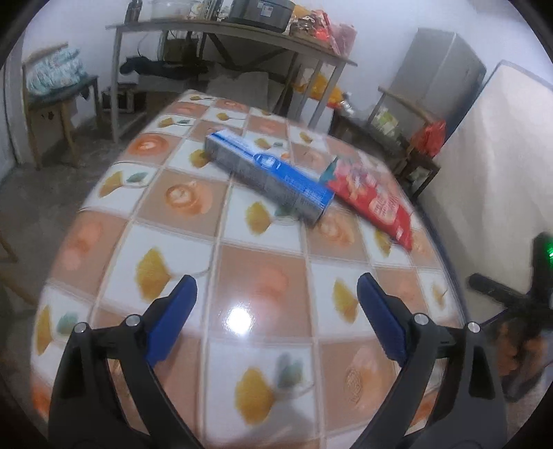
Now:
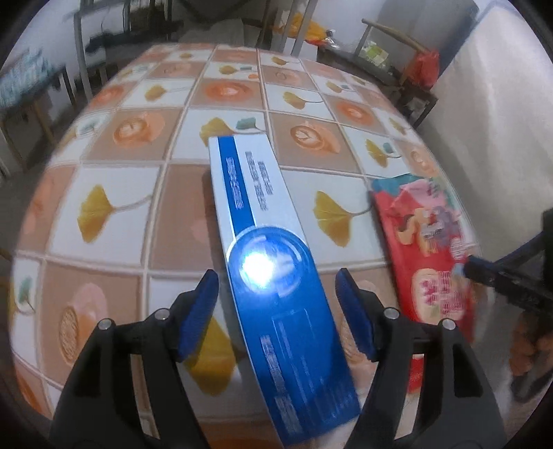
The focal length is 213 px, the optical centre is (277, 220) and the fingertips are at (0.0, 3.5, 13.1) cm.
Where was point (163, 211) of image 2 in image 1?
[219, 286]
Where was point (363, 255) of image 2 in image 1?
[365, 330]
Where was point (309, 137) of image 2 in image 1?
[331, 231]
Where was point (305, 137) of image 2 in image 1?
[328, 230]
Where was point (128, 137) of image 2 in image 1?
[179, 204]
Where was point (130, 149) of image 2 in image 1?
[183, 218]
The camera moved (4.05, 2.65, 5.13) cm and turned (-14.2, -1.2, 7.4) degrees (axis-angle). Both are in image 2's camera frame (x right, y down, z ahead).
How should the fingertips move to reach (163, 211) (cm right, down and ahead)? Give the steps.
In image 1: (219, 286)
Lens distortion: too large to triangulate
Estimated depth ≈ 14.0 cm
Right of the camera ≈ -8.3 cm
Down from the camera ≈ -0.7 cm
Offset = (right, down, depth) − fingertips = (-8.3, -0.7, 14.0) − (0.0, 3.5, 13.1) = (-8.3, -4.2, 0.9) cm
Between the fingers? no
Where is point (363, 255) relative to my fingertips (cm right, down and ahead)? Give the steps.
In image 1: (365, 330)
Lens distortion: too large to triangulate
Estimated depth ≈ 16.1 cm
Right of the camera ≈ 7.0 cm
Down from the camera ≈ 2.8 cm
Offset = (right, down, depth) − fingertips = (7.0, 2.8, 16.1) − (0.0, 3.5, 13.1) = (7.0, -0.7, 3.0) cm
Between the fingers? no
